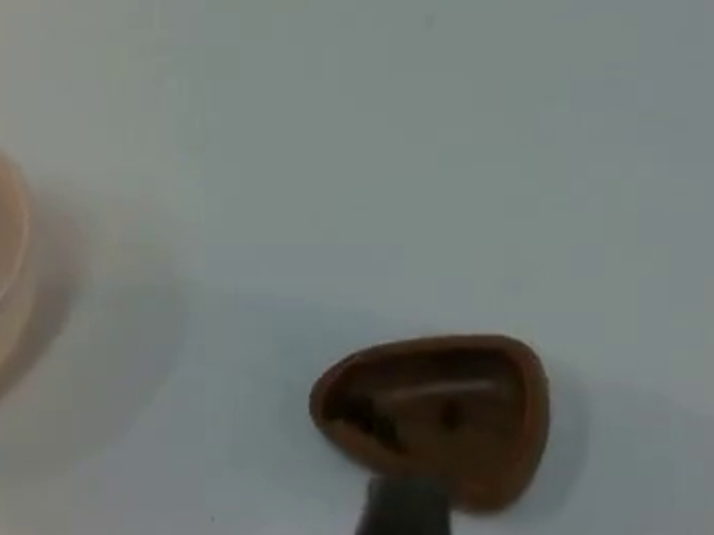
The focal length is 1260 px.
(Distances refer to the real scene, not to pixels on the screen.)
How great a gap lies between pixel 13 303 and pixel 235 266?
0.108 meters

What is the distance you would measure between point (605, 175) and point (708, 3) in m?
0.132

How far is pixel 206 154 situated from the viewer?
623mm

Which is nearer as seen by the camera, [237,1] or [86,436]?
[86,436]

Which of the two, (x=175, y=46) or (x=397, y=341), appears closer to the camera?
(x=397, y=341)

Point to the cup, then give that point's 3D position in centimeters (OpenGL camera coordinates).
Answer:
(436, 417), at (3.2, -6.0, -51.0)

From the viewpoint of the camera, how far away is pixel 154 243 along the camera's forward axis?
0.591 meters

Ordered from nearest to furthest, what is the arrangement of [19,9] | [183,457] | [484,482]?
[484,482] < [183,457] < [19,9]

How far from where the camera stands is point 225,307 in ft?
1.851

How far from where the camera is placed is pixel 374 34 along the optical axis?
2.182 feet

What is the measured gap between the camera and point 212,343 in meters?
0.553

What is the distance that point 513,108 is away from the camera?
0.620 metres

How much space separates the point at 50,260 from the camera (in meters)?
0.593

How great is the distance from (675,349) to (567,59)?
0.181 meters

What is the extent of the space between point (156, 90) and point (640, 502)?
0.328 m

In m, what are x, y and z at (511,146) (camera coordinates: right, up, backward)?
(0.074, 0.058, -0.605)

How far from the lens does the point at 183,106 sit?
2.122ft

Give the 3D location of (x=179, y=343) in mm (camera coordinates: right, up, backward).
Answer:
(-78, -33, -555)
